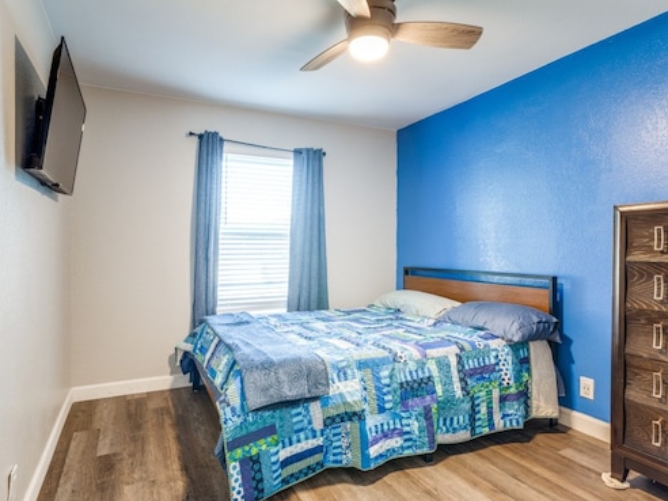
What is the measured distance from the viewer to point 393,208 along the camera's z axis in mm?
4524

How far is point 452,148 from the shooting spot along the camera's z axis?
380 cm

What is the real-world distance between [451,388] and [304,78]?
2.35 meters

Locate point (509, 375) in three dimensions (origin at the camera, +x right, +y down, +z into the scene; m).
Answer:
(1.08, 0.77, 2.64)

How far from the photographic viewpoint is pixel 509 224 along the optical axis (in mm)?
3276

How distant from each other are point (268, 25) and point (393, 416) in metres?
2.29

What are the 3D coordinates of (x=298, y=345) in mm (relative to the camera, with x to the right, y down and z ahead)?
(-214, 549, 2371)

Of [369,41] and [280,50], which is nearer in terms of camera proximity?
[369,41]

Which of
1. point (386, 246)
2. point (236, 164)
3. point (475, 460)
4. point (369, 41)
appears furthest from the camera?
point (386, 246)

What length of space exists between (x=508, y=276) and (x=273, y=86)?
2336mm

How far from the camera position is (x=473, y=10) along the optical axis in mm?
2246

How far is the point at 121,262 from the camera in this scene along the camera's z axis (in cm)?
323

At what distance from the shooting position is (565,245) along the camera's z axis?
2894 mm

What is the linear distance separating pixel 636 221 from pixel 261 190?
2759 millimetres

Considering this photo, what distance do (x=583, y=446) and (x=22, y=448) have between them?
3.00 meters

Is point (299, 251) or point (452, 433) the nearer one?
point (452, 433)

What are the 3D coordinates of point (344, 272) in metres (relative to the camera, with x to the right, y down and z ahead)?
(0.09, 0.22, 4.23)

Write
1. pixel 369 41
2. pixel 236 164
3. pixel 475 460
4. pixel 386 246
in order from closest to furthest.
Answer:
pixel 369 41, pixel 475 460, pixel 236 164, pixel 386 246

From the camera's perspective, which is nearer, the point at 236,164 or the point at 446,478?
the point at 446,478

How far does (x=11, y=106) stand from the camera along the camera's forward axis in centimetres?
144

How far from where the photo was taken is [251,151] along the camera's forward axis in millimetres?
3713

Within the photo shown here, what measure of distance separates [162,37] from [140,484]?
2516 mm

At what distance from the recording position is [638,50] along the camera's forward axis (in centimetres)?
251
